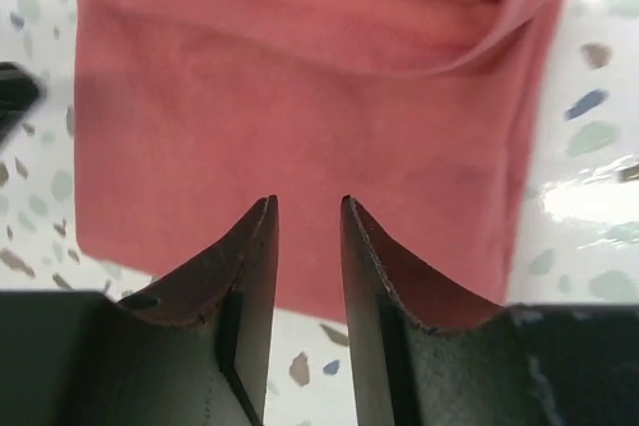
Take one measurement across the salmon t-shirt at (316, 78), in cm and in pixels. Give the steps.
Actual size ≈ 22.4 cm
Edges: (75, 78), (540, 78)
Apparent size = 540 − 75 = 465 px
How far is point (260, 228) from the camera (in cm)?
11.6
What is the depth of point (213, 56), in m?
0.236
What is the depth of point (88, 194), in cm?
26.8
